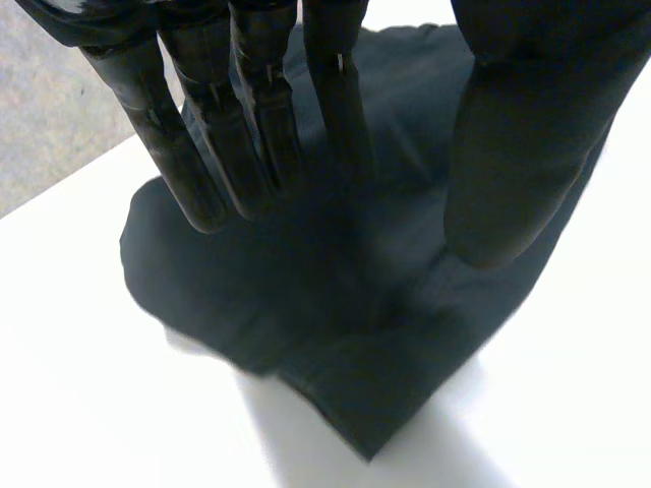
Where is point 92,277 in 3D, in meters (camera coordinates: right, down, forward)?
(-0.297, 0.038, 0.503)

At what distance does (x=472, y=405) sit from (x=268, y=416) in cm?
17.4

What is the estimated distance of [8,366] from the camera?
0.441m

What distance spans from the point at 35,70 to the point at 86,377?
516mm

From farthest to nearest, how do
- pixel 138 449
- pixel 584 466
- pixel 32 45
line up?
pixel 32 45, pixel 138 449, pixel 584 466

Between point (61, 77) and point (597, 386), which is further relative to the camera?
point (61, 77)

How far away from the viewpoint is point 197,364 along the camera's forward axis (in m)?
0.396

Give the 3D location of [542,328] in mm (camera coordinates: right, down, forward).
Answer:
(188, 71, 345)

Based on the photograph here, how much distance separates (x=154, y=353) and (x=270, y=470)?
17.7cm

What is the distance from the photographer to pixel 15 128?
2.113 ft

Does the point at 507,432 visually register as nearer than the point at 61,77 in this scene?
Yes

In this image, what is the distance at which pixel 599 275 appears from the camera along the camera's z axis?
0.363 metres

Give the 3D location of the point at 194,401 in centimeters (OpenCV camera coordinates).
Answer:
(-12.4, 14.5, 37.4)

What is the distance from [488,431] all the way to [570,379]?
7.9cm

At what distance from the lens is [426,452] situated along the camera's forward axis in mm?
308

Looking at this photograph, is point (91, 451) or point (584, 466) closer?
point (584, 466)

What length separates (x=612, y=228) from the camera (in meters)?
0.389

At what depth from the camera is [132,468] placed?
34.8 centimetres

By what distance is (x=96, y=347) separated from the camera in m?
0.434

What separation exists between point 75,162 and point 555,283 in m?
0.760

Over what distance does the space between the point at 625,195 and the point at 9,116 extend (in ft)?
2.825

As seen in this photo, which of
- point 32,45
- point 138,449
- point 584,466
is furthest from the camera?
point 32,45

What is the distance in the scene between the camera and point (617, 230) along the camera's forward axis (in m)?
0.386
